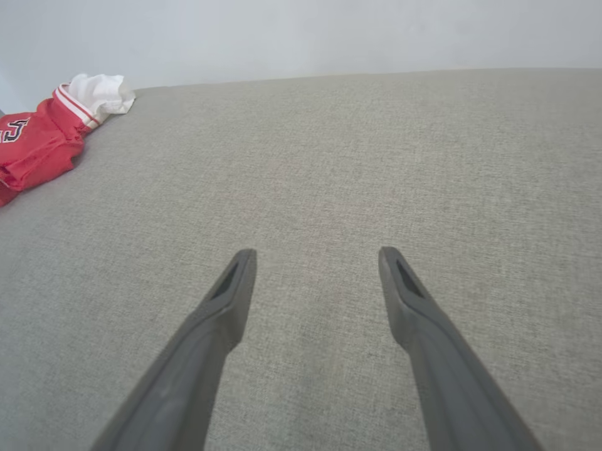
**What's the z-distance of the point at [498, 133] from the camera?**
23.0 cm

**Let me know the depth of the point at [470, 195].**
19.4 cm

**In terms of distance to the camera, which is greater: the point at [244, 371] or the point at [238, 20]?**
the point at [238, 20]

**What is the depth value of the point at [195, 415]?**
6.1 cm

**What distance is the point at [533, 305] from the camera at?**
14.1 cm

**What's the camera's distance to the point at [315, 81]?**
38.5 cm

